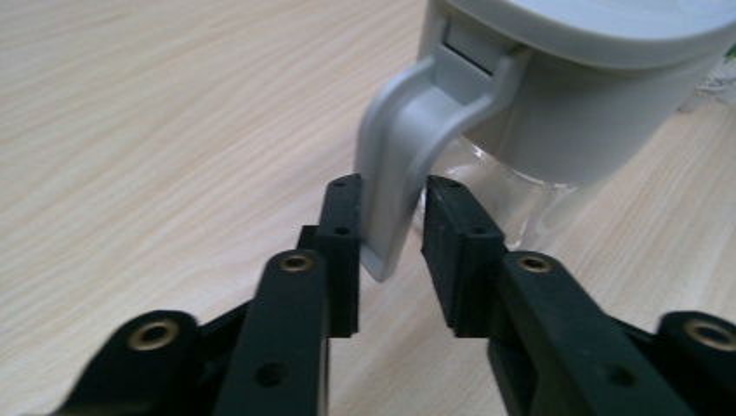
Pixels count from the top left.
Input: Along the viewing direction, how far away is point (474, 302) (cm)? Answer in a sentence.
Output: The estimated depth of point (474, 302) from the camera is 8.3 centimetres.
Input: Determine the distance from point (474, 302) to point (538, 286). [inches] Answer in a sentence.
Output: Going straight from point (474, 302) to point (538, 286) covers 0.7 inches.
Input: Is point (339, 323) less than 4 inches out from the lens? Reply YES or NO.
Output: YES.
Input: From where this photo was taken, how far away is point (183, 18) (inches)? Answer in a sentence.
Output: In this image, the depth of point (183, 18) is roughly 10.8 inches.
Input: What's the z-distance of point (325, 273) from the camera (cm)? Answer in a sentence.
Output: Point (325, 273) has a depth from the camera of 7.5 centimetres.
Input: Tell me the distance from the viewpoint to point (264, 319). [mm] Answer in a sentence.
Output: Measured from the camera, point (264, 319) is 61 millimetres away.
